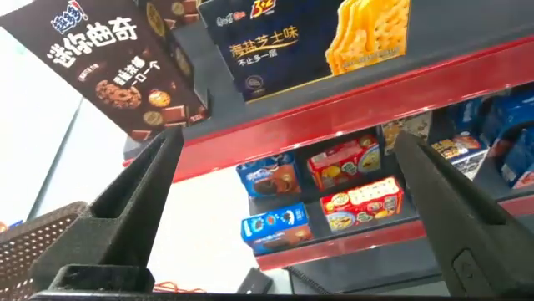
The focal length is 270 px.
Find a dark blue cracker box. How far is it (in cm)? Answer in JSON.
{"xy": [518, 166], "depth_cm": 47.3}
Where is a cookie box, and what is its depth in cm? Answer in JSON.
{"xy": [275, 230], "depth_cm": 50.5}
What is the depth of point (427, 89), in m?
0.236
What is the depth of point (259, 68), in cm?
23.8
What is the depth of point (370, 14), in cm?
21.0
